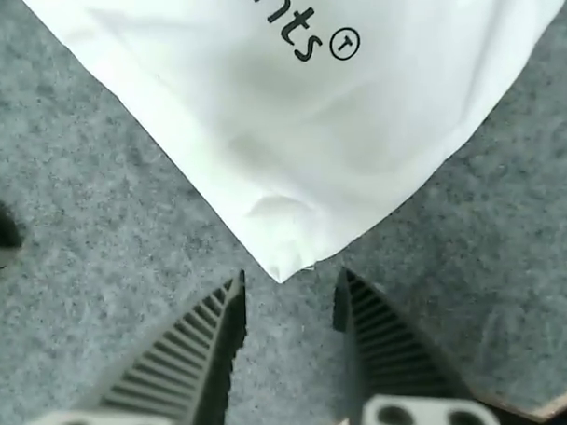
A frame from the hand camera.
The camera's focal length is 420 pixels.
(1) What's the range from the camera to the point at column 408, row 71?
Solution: Roughly 14.9 cm from the viewpoint.
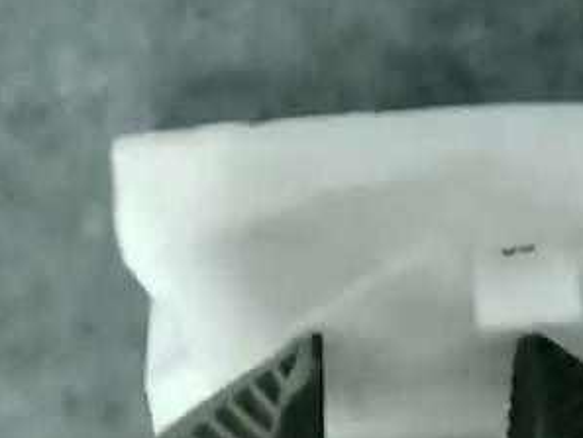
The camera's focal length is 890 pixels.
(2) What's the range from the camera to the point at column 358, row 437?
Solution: Roughly 13.8 cm from the viewpoint.
